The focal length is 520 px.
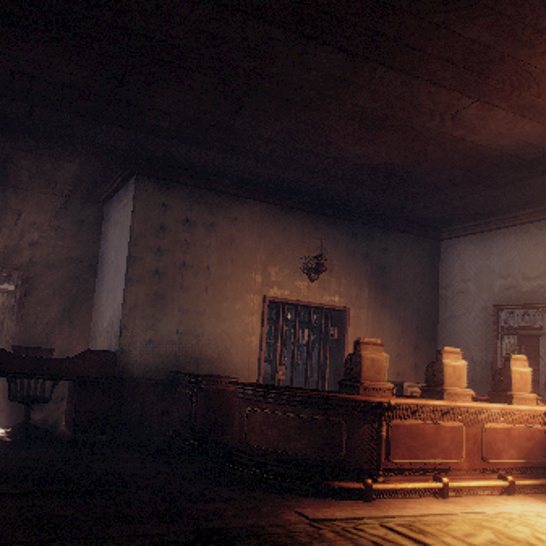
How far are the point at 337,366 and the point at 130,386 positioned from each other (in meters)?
3.63

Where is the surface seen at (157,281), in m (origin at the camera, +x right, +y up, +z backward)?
(-1.68, -0.12, -7.33)

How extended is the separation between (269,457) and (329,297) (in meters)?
3.96

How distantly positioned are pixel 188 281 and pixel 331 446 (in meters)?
3.38

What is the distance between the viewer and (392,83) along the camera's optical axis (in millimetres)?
5155

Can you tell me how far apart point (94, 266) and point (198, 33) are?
17.7 feet

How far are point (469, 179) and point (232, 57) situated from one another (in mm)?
4213

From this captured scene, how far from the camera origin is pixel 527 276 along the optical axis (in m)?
8.80

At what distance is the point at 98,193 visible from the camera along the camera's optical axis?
885cm

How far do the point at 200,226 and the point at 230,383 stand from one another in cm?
289

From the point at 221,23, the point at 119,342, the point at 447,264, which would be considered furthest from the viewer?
the point at 447,264

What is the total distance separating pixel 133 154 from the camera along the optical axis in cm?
711

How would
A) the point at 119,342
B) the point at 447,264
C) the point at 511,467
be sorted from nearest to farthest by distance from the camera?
the point at 511,467
the point at 119,342
the point at 447,264

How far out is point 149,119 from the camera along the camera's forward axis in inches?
236

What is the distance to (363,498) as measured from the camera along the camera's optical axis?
514 centimetres

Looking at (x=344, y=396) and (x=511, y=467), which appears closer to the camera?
(x=344, y=396)

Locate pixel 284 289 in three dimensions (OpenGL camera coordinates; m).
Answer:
(0.14, -0.27, -8.43)

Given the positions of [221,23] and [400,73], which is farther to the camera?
[400,73]

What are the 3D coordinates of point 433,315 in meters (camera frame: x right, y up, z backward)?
(2.88, -0.79, -10.06)

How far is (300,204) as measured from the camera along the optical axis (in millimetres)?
8645

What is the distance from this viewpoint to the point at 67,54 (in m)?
4.70

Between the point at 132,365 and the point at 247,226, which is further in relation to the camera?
the point at 247,226

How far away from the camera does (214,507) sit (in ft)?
14.1
